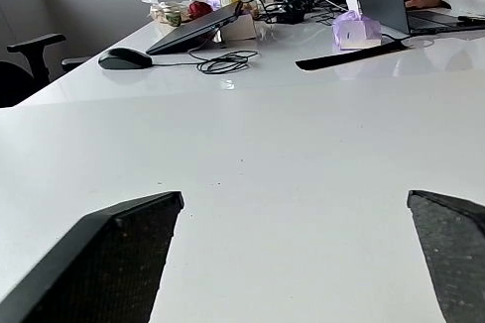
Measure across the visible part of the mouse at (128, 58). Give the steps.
True size ≈ 10.4 cm
Endpoints: (99, 58), (151, 58)
Apparent size = 151 − 99 = 52 px
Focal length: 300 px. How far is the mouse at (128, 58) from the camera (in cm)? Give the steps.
Distance = focal length × true size / apparent size = 300 × 10.4 / 52 = 60.0 cm
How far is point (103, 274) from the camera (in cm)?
6.1
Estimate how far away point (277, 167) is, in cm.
30.6
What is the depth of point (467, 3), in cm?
97.2
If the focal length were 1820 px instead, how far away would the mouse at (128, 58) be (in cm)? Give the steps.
Distance = focal length × true size / apparent size = 1820 × 10.4 / 52 = 364.0 cm
